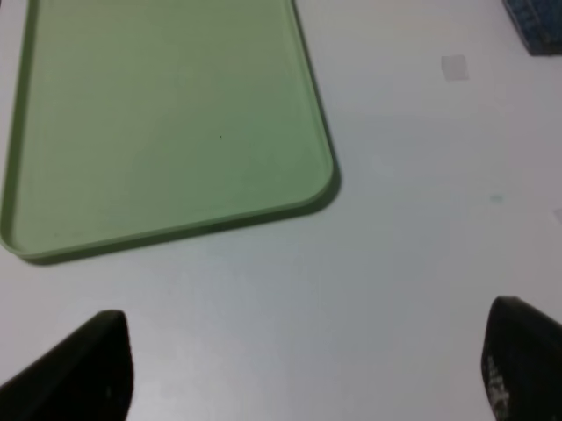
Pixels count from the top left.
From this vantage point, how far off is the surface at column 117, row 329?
10.1 cm

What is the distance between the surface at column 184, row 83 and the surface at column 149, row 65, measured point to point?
3.6 cm

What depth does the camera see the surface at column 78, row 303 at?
33.4 cm

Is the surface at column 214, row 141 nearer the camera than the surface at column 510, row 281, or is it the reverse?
the surface at column 510, row 281

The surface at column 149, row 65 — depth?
41.7 cm

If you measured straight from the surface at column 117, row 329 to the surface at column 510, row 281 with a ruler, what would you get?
27.4 cm

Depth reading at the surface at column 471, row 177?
35.3 cm

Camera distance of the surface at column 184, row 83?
40.6 cm

